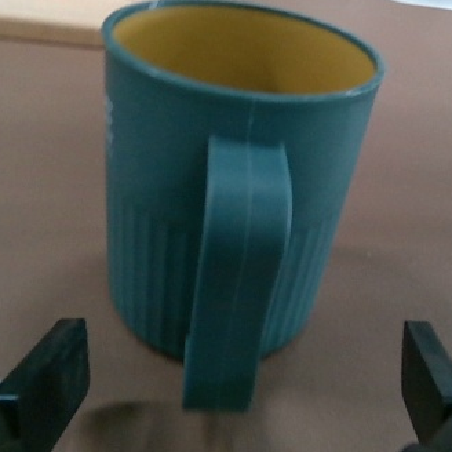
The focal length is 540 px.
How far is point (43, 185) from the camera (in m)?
0.236
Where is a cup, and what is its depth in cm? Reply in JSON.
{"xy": [239, 102], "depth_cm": 11.9}
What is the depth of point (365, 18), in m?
0.620
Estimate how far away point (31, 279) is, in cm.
18.6
